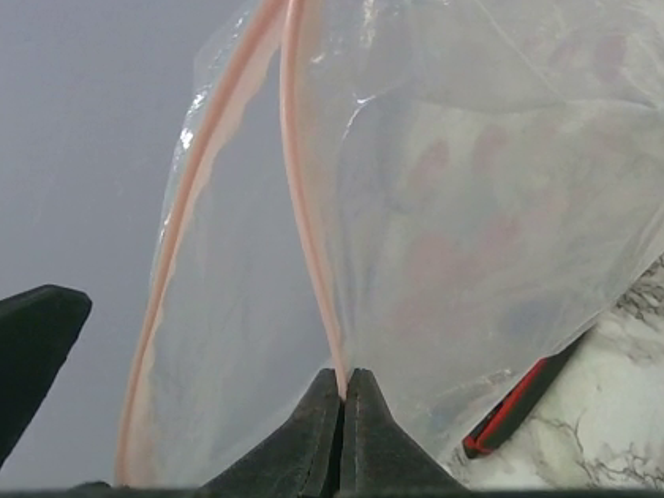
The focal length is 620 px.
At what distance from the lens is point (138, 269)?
607 millimetres

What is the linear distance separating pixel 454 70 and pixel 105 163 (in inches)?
18.30

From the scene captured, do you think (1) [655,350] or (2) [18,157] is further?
(2) [18,157]

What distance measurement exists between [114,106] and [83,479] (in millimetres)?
354

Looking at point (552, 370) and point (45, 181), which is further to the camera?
point (45, 181)

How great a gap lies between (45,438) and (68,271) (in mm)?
158

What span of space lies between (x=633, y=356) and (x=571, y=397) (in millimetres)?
52

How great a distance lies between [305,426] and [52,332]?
105 millimetres

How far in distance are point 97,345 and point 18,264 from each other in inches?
3.91

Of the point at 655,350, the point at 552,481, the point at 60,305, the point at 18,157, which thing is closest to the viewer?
the point at 60,305

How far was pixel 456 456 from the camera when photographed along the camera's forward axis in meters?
0.471

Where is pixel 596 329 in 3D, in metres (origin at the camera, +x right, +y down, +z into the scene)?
(0.166, 0.050, 0.375)

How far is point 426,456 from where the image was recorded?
89mm

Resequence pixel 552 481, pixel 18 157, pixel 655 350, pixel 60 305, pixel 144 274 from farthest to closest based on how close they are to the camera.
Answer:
pixel 144 274
pixel 18 157
pixel 552 481
pixel 655 350
pixel 60 305

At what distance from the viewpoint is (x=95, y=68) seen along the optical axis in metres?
0.585

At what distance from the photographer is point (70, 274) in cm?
58.4

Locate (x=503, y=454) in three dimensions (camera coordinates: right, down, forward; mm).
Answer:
(122, 147, 425)

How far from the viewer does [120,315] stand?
1.980 feet

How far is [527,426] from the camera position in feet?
1.346

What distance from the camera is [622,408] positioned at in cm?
34.6

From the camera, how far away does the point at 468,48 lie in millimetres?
199

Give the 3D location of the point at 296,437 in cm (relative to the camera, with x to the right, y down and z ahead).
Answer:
(-0.6, 3.0, 9.8)
